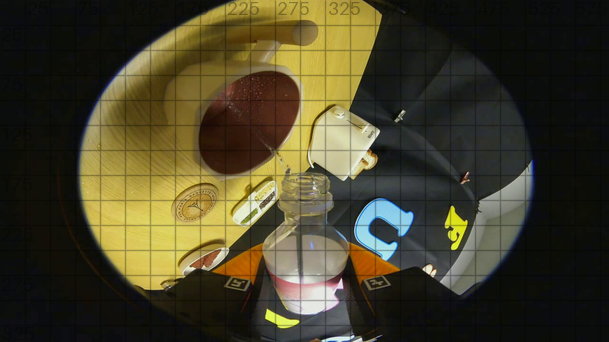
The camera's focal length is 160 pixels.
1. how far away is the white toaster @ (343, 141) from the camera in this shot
About 36.8 cm
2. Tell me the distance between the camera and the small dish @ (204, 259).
About 27.2 cm
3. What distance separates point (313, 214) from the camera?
About 9.0 cm
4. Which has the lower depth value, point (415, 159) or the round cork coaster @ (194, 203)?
The round cork coaster @ (194, 203)
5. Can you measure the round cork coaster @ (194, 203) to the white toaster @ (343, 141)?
About 34.9 cm
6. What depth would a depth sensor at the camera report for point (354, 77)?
About 40.2 cm
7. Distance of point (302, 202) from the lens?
About 9.0 cm
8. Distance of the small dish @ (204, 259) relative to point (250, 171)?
About 37.6 cm
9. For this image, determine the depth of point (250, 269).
About 8.5 cm
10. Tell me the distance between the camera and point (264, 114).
About 10.4 cm
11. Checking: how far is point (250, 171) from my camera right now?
About 9.2 cm
